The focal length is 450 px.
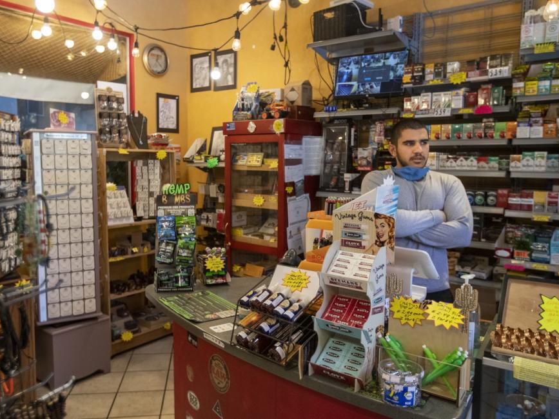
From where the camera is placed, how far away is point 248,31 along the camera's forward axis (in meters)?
5.32

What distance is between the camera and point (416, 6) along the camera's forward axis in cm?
407

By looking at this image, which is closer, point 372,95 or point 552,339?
point 552,339

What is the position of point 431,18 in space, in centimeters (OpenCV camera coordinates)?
(135, -170, 399)

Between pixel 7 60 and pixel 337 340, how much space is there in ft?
14.1

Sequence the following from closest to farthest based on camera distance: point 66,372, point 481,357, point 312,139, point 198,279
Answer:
point 481,357
point 198,279
point 66,372
point 312,139

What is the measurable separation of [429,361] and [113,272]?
14.0 ft

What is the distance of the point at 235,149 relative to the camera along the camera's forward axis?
4.74 m

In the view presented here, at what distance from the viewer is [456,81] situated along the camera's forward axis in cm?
337

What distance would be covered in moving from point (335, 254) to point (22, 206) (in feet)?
3.42

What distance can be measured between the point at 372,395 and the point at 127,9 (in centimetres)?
513

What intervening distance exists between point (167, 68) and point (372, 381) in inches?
199

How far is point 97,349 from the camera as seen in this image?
154 inches

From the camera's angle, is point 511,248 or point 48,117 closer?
point 511,248

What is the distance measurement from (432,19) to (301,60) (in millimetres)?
1453

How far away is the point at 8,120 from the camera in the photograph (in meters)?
3.43

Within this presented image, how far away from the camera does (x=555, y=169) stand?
10.0 ft

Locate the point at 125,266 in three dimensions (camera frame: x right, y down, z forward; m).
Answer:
(-1.74, 0.64, 5.12)

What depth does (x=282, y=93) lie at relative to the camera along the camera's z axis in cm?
472

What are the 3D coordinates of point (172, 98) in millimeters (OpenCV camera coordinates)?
(-1359, -1413, 5758)

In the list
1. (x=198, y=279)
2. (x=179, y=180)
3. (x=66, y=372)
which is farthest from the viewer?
(x=179, y=180)

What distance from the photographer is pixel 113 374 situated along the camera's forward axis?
400 cm

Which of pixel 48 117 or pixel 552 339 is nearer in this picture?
pixel 552 339
